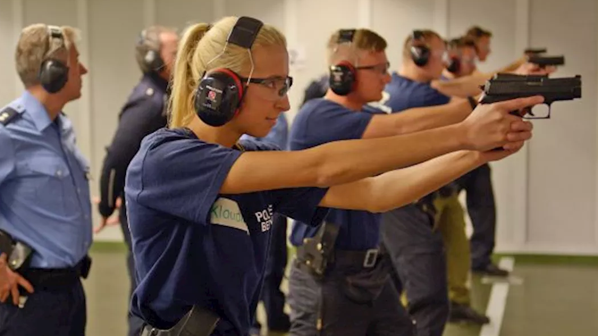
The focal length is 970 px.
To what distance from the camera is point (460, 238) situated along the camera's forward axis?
6453 millimetres

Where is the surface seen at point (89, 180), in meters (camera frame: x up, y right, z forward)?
(-0.05, -0.92, 4.24)

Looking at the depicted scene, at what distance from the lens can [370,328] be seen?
12.9ft

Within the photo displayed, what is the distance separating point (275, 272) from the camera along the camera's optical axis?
6.45 metres

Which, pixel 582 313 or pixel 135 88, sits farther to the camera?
pixel 582 313

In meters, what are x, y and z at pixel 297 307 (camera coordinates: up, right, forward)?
(-0.56, -0.01, 3.86)

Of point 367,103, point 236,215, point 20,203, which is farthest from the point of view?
point 367,103

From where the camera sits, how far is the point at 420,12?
907 centimetres

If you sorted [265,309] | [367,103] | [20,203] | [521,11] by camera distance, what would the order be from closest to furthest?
[20,203] < [367,103] < [265,309] < [521,11]

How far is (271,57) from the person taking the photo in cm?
248

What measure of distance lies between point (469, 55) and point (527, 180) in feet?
5.18

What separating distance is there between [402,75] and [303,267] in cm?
236

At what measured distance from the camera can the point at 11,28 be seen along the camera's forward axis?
9925 mm

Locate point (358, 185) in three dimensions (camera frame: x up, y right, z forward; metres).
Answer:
(-0.05, 0.18, 2.90)

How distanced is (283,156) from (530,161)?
698 centimetres

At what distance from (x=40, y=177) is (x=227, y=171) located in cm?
167

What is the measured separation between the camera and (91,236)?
4.09 metres

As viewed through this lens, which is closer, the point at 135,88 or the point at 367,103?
the point at 367,103

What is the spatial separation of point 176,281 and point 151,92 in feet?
9.17

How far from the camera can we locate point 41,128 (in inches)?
151

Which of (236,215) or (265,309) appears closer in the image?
(236,215)

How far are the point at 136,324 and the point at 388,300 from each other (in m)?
1.43

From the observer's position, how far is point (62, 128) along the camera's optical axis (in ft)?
13.1
